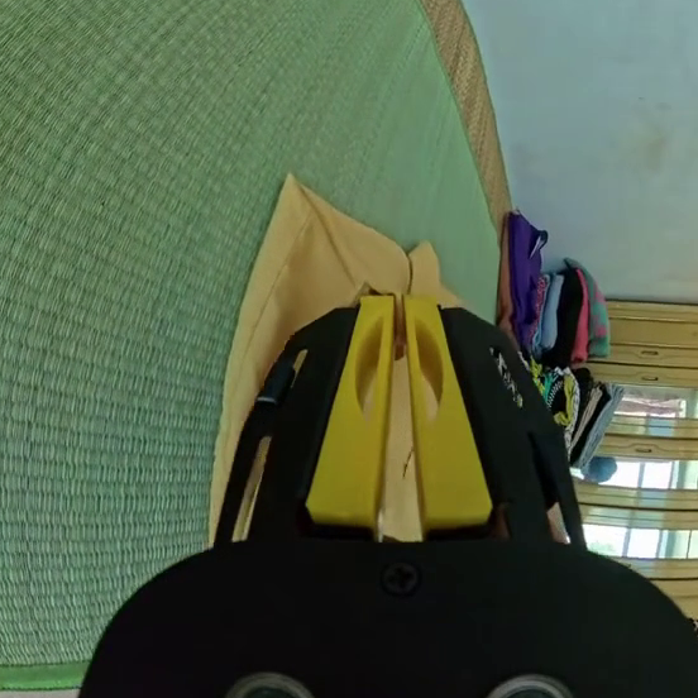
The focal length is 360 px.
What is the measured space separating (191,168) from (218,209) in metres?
0.038

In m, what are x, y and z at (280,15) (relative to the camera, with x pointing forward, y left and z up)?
(0.239, 0.078, 0.304)

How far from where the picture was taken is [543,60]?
0.690 meters

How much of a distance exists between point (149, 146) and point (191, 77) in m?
0.062

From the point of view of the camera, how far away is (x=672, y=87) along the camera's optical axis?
22.25 inches

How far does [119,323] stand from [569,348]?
193.0 centimetres

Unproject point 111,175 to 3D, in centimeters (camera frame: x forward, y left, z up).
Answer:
(18.3, 15.5, 10.3)

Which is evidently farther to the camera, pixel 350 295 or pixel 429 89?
pixel 429 89

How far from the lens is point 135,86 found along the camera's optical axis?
172mm

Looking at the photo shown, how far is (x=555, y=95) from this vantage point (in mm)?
795

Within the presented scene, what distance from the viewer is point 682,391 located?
168.2 cm

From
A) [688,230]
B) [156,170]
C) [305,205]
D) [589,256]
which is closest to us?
[156,170]

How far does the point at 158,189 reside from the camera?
0.212 metres

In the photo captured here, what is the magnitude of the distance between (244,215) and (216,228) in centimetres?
2.8

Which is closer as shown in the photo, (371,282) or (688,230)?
(371,282)

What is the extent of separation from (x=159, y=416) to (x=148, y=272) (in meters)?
0.103

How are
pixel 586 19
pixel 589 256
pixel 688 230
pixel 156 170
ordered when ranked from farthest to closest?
pixel 589 256 → pixel 688 230 → pixel 586 19 → pixel 156 170

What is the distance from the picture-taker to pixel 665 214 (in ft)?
3.588

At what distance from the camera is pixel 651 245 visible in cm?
133.5

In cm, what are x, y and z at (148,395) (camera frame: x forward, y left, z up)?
(23.6, 14.4, -3.5)

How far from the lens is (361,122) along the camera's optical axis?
379 millimetres

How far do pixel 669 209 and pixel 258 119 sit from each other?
1711 millimetres

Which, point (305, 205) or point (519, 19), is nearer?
point (305, 205)
